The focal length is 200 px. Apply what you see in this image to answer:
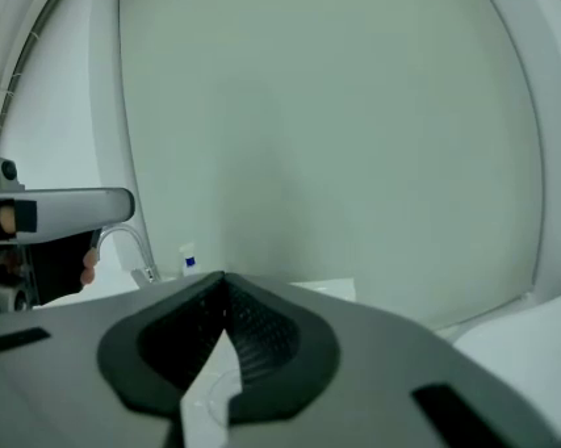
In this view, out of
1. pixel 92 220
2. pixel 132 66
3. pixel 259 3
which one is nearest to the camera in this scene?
pixel 92 220

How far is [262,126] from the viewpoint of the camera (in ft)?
1.64

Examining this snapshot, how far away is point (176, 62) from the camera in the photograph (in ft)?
1.54

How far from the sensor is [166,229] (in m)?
0.67

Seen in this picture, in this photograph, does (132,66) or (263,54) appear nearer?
(263,54)

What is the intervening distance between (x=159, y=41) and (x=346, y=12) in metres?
0.67

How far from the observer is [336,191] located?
1.713 ft

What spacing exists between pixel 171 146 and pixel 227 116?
0.24m

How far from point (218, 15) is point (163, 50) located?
251 millimetres

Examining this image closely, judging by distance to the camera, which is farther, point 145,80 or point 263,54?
point 145,80

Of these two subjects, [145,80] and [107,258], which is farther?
[107,258]

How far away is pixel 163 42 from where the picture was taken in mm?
448

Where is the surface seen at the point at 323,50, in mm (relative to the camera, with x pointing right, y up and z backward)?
(140, 444, -406)

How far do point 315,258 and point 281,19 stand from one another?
70.5cm

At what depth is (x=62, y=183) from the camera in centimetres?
57.0

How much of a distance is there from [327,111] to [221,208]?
418mm

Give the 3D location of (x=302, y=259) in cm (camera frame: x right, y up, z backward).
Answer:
(6.6, -10.4, -60.1)

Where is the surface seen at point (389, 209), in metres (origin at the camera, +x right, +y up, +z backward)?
(0.287, 0.029, -0.512)

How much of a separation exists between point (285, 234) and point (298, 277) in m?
0.14

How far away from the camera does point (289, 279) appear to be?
63.1cm

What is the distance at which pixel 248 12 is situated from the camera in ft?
1.27

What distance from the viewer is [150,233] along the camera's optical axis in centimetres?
69.8

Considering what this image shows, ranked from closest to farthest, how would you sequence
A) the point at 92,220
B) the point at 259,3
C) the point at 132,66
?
the point at 92,220 → the point at 259,3 → the point at 132,66
